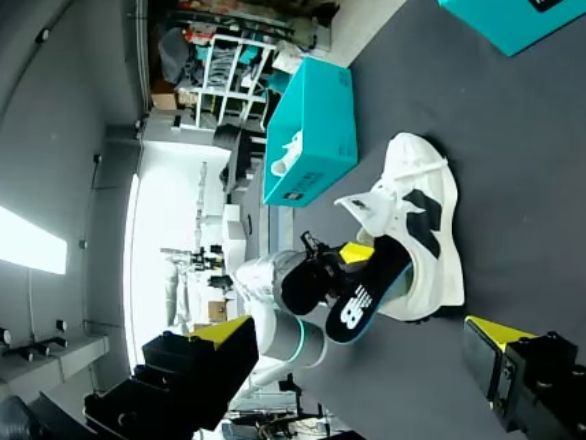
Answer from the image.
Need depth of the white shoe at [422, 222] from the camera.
350 mm

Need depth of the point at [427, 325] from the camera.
395 mm

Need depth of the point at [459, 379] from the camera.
318 mm

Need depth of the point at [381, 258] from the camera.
344 mm

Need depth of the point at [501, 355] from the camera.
60 mm

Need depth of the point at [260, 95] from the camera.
4163 mm

